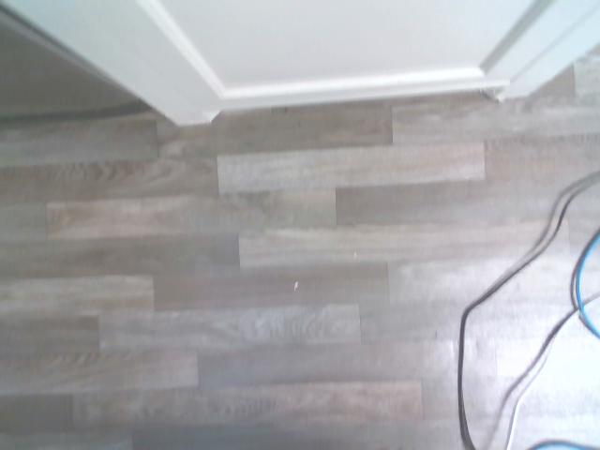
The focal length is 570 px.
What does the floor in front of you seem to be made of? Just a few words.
Wood or wood-look planks
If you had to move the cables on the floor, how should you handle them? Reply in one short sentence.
Lift them gently and avoid yanking, so you don't strain their connections.
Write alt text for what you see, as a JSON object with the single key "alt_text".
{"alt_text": "Grey-brown wood-look plank floor with a white panel at the top and loose cables on the right."}
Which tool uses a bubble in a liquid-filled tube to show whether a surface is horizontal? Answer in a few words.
A spirit level
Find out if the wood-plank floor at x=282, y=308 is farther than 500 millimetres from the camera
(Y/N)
Y
